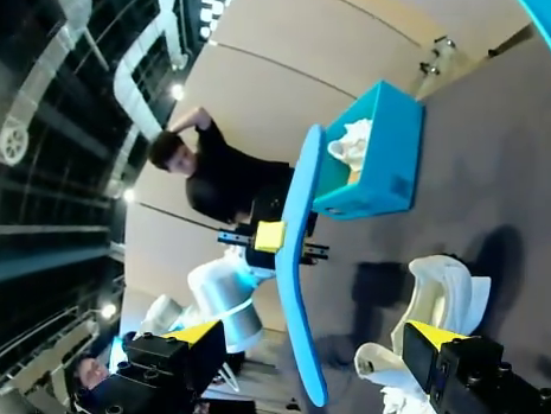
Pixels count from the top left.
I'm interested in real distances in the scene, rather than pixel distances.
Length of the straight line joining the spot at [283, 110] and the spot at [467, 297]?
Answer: Approximately 1.93 meters.
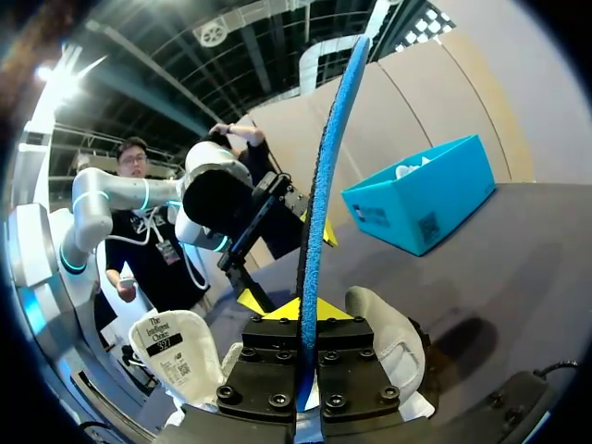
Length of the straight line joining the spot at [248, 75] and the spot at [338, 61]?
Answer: Approximately 2.53 meters.
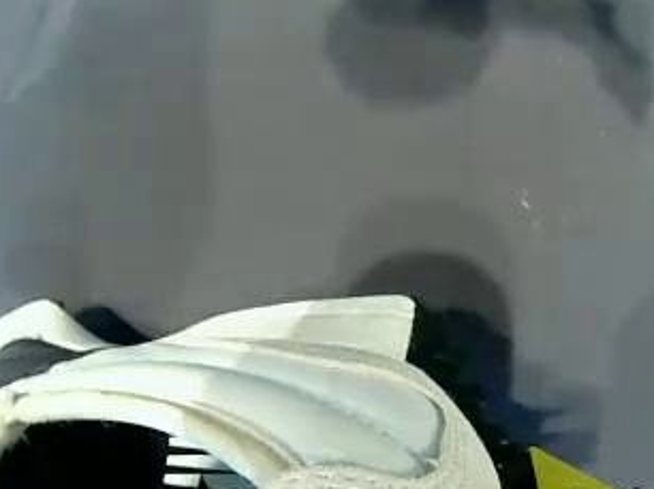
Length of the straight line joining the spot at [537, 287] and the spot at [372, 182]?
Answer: Approximately 0.08 meters.
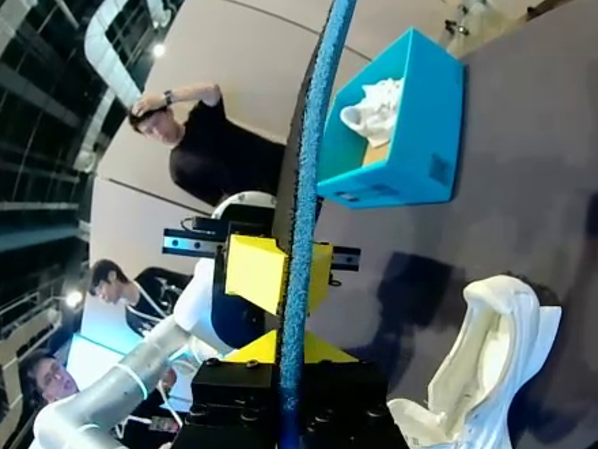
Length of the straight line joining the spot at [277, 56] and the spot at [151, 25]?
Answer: Approximately 4.69 meters.
